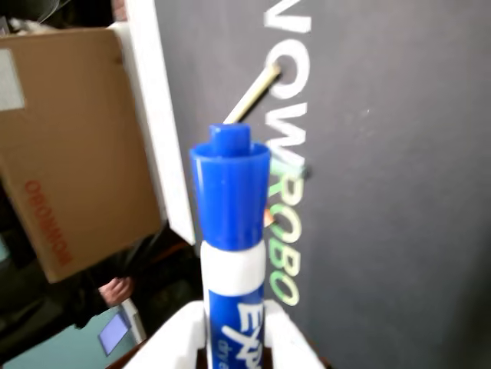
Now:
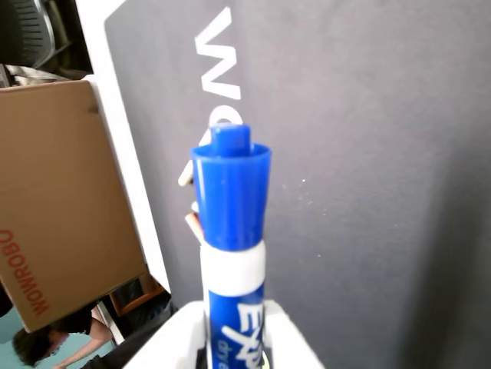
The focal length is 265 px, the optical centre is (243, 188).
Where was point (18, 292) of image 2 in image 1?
[44, 243]
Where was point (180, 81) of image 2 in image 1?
[236, 19]
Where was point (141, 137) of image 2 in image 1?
[178, 84]
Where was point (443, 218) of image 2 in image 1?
out of view
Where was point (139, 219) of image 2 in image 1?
[164, 173]
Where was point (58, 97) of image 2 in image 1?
[81, 46]
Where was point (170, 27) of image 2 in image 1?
out of view
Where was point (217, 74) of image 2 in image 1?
[284, 7]
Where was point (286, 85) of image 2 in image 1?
[367, 12]
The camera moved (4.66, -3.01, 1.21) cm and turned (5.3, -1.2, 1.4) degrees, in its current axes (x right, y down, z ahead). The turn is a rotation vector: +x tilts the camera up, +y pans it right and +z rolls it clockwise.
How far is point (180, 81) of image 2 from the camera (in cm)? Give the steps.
Match in image 1: (236, 19)
Lens distortion: small
Without the rotation = (236, 19) rotated by (-5.3, 1.2, -1.4) degrees = (238, 52)
Shift in x = 238 − 180 = 58 px
Pixels from centre = 238 − 243 = -5 px
Depth = (focal length × move right − pixels from centre × move ahead) / shift = (265 × 4.66 − (-5) × 1.21) / 58 = (1234.9 − (-6.05)) / 58 = 1240.95 / 58 = 21.4 cm
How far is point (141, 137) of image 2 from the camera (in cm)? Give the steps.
Match in image 1: (178, 84)
Lens distortion: small
Without the rotation = (178, 84) rotated by (-5.3, 1.2, -1.4) degrees = (184, 113)
Shift in x = 184 − 141 = 43 px
Pixels from centre = 184 − 243 = -59 px
Depth = (focal length × move right − pixels from centre × move ahead) / shift = (265 × 4.66 − (-59) × 1.21) / 43 = (1234.9 − (-71.39)) / 43 = 1306.29 / 43 = 30.4 cm
